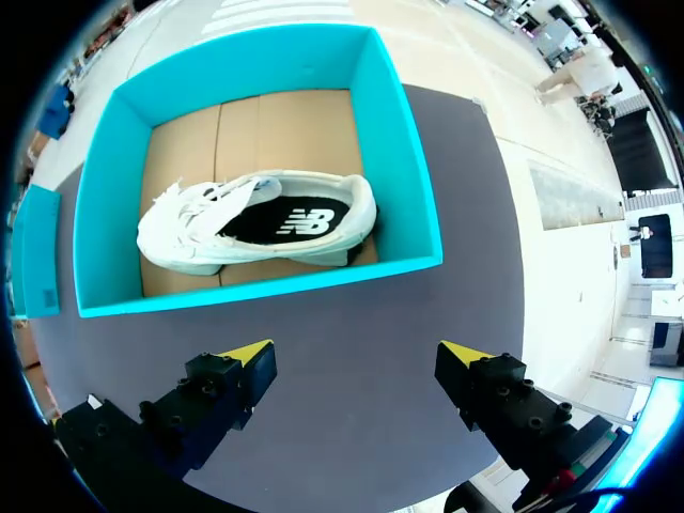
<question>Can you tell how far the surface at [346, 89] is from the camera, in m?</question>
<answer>0.286 metres</answer>
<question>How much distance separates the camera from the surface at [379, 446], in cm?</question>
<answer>29.4 centimetres</answer>
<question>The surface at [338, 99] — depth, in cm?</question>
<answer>28.4 centimetres</answer>
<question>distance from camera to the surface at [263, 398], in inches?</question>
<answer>10.1 inches</answer>
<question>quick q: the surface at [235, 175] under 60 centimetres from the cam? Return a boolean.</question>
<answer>true</answer>
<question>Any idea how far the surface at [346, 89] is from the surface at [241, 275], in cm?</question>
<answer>32.5 centimetres</answer>
